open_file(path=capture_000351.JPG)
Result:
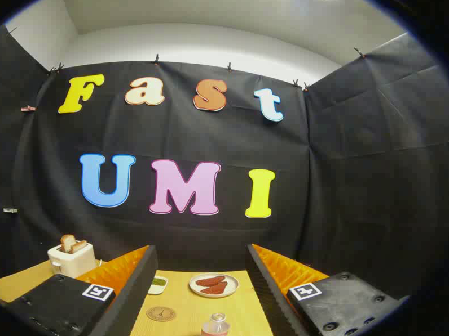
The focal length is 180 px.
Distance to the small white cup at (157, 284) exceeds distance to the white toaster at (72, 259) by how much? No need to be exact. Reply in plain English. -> Relative to the camera, the small white cup at (157, 284) is deeper than the white toaster at (72, 259) by 0.16 m.
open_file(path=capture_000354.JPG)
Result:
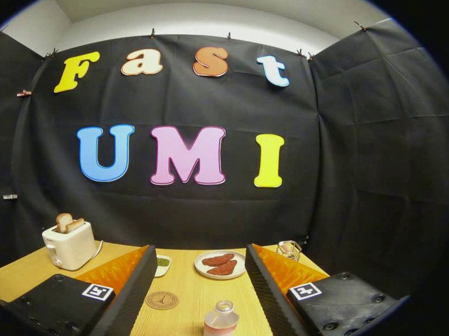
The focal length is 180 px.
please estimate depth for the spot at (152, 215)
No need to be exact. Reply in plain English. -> From the viewpoint of this photo, the spot at (152, 215) is 0.78 m away.
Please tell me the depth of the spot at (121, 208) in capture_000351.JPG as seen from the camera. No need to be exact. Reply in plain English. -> As far as I can tell, the spot at (121, 208) in capture_000351.JPG is 0.78 m from the camera.
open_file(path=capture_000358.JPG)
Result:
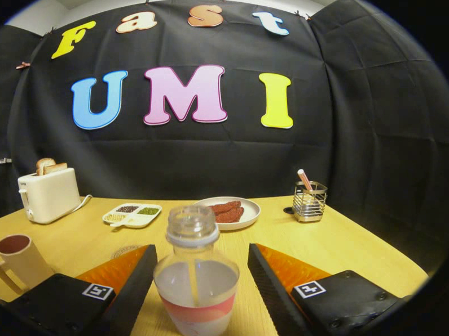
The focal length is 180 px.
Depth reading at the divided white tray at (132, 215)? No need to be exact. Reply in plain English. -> The estimated depth of the divided white tray at (132, 215) from the camera is 0.44 m.
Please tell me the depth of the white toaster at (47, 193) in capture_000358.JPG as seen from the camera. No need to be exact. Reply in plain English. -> Along the camera's viewing axis, the white toaster at (47, 193) in capture_000358.JPG is 0.34 m out.
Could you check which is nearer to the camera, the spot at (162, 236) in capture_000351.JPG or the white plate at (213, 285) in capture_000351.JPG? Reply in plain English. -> Between the spot at (162, 236) in capture_000351.JPG and the white plate at (213, 285) in capture_000351.JPG, the one that comes first in depth is the white plate at (213, 285) in capture_000351.JPG.
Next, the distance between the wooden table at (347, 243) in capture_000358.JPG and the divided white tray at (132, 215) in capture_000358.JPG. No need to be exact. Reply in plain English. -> Measured point to point, the wooden table at (347, 243) in capture_000358.JPG and the divided white tray at (132, 215) in capture_000358.JPG are 0.53 m apart.
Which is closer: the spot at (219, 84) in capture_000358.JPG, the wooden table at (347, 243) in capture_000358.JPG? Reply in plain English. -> For the spot at (219, 84) in capture_000358.JPG versus the wooden table at (347, 243) in capture_000358.JPG, closer to the camera is the wooden table at (347, 243) in capture_000358.JPG.
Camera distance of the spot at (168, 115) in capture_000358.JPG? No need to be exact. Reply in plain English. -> Measured from the camera, the spot at (168, 115) in capture_000358.JPG is 0.69 m away.
